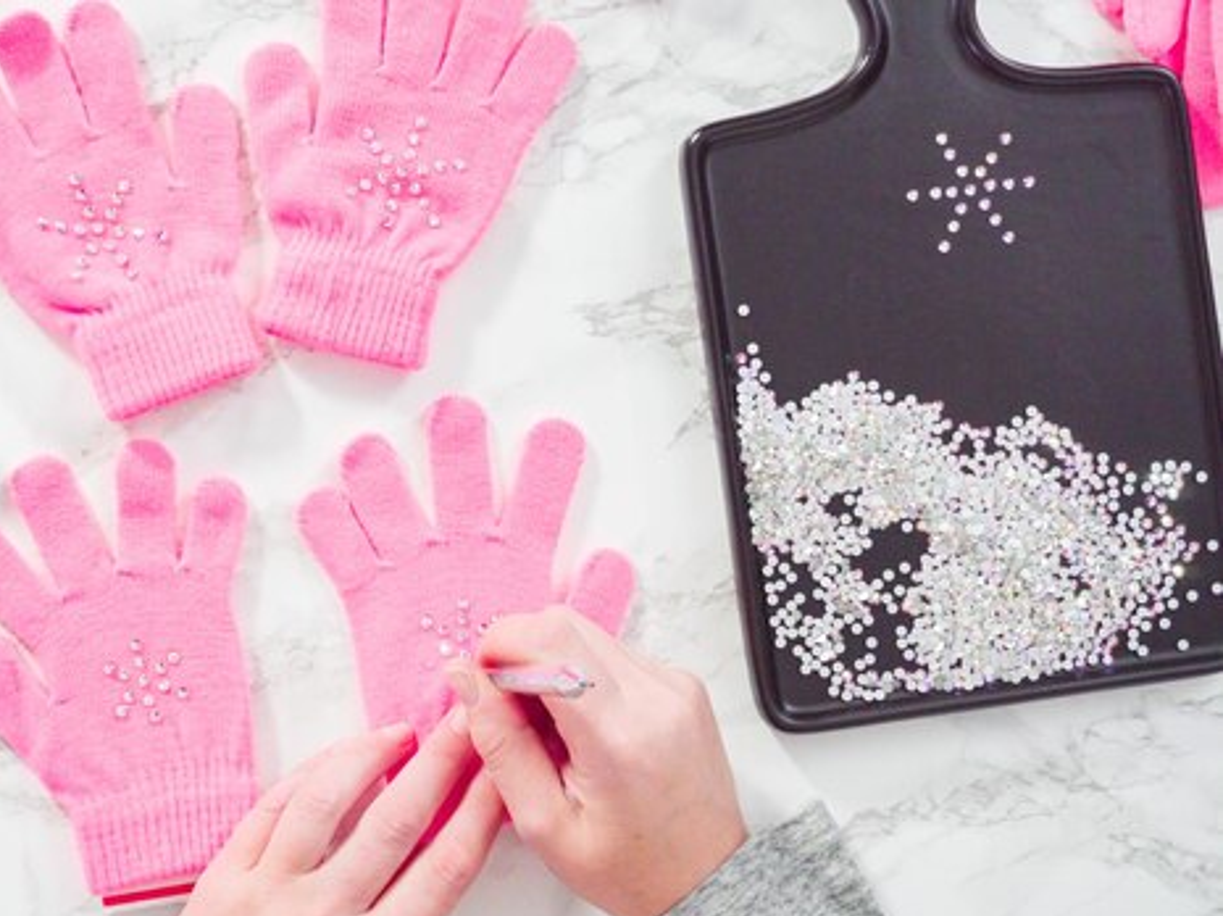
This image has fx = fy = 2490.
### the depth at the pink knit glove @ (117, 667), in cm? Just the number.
97.9

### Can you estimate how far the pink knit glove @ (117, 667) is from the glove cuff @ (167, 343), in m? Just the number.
0.129

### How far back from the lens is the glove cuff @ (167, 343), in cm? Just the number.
96.5

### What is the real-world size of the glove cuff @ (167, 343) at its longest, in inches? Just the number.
2.6

